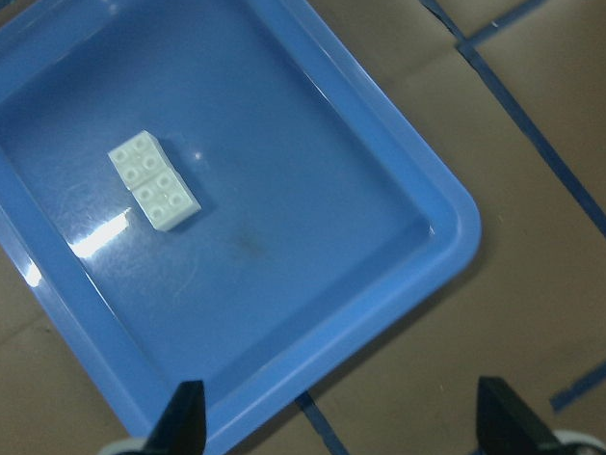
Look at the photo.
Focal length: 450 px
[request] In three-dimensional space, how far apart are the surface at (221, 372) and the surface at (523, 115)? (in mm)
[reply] 279 mm
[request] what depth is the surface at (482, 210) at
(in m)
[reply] 0.310 m
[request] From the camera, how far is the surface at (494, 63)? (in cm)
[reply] 32.1 cm
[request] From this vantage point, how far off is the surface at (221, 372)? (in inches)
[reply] 12.3 in
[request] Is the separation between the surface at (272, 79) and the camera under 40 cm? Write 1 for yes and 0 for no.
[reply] 1
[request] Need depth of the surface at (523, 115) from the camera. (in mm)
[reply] 315 mm
